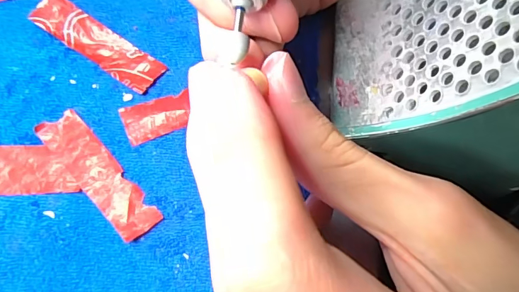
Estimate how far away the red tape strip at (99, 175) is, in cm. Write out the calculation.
Edge pixels: (53, 122), (146, 234)
Physical size ≈ 5.5 cm
Apparent size = √((146 - 53)² + (234 - 122)²) = 146 px
Focal length ≈ 400 px
Distance from the camera = focal length × physical size / apparent size = 400 × 5.5 / 146 = 15.1 cm
